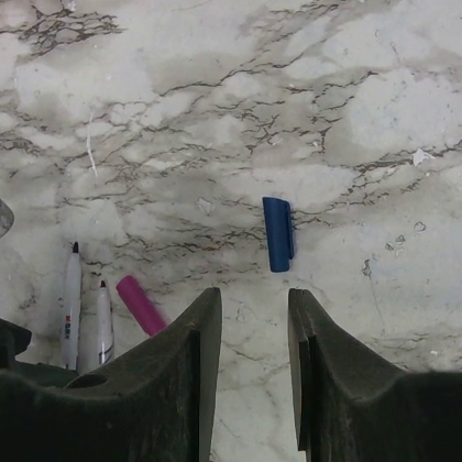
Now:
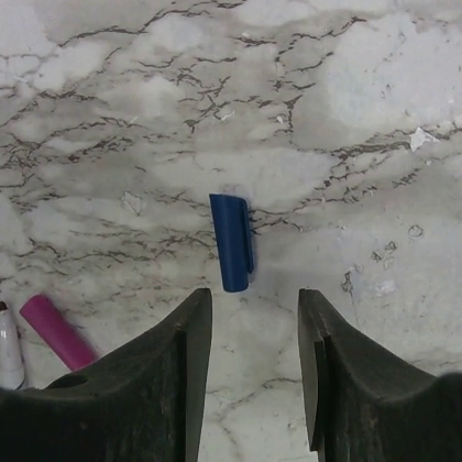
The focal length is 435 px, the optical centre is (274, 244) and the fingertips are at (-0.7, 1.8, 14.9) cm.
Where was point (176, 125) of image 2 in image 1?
[239, 149]
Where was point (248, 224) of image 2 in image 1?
[290, 222]
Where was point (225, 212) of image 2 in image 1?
[274, 212]
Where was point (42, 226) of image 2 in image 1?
[136, 224]
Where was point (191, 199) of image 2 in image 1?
[248, 203]
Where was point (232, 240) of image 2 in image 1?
[278, 233]
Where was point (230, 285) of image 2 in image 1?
[276, 269]
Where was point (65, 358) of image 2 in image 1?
[145, 328]
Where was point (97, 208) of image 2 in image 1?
[178, 210]
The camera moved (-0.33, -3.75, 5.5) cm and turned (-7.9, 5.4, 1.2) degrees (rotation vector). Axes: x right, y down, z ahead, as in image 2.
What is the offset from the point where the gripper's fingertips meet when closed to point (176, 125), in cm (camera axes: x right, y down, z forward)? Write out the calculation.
In image 1: (239, 149)
Lens distortion: small
Corrected for the turn = (239, 149) rotated by (7.9, -5.4, -1.2) degrees = (192, 83)
Shift in y = 83 − 125 = -42 px
Pixels from centre = 83 − 244 = -161 px
Depth = (focal length × move down − pixels from centre × move ahead) / shift = (435 × (-3.75) − (-161) × 5.5) / (-42) = (-1631.25 − (-885.5)) / (-42) = -745.75 / (-42) = 17.8 cm
Right of the camera = (x − centre x) × depth / focal length = (176 − 274) × 17.8 / 435 = -4.0 cm
Down from the camera = (y − centre y) × depth / focal length = (125 − 244) × 17.8 / 435 = -4.9 cm
From the fingertips = (right, down, depth) − fingertips = (-4.0, -4.9, 17.8) − (-0.7, 1.8, 14.9) = (-3.3, -6.7, 2.9) cm
Between the fingers? no
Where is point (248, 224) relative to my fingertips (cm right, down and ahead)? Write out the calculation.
In image 1: (290, 222)
Lens distortion: small
Corrected for the turn = (290, 222) rotated by (7.9, -5.4, -1.2) degrees = (248, 161)
Shift in y = 161 − 224 = -63 px
Pixels from centre = 161 − 244 = -83 px
Depth = (focal length × move down − pixels from centre × move ahead) / shift = (435 × (-3.75) − (-83) × 5.5) / (-63) = (-1631.25 − (-456.5)) / (-63) = -1174.75 / (-63) = 18.6 cm
Right of the camera = (x − centre x) × depth / focal length = (248 − 274) × 18.6 / 435 = -1.1 cm
Down from the camera = (y − centre y) × depth / focal length = (224 − 244) × 18.6 / 435 = -0.9 cm
From the fingertips = (right, down, depth) − fingertips = (-1.1, -0.9, 18.6) − (-0.7, 1.8, 14.9) = (-0.4, -2.7, 3.7) cm
Between the fingers? no
